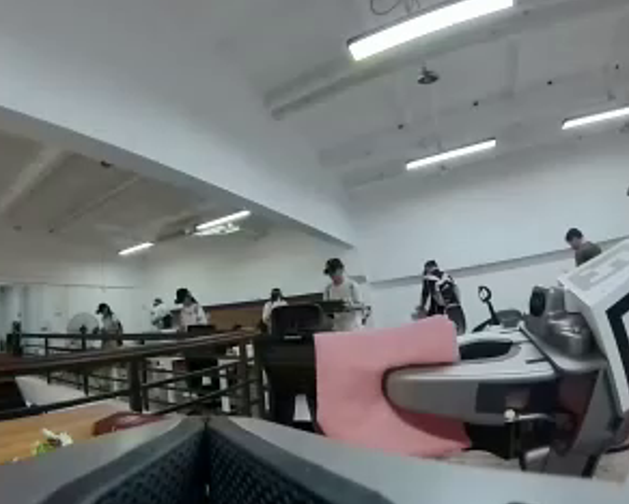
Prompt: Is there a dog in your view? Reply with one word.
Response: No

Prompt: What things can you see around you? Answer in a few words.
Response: Sewing machine, pink cloth, railings, people, ceiling lights.

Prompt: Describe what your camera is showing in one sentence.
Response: A large white-walled workshop with several people standing in the background, a grey and white machine with pink fabric on it in front, and dark railings to the left.

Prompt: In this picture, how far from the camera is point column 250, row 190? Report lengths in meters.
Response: 2.8 metres.

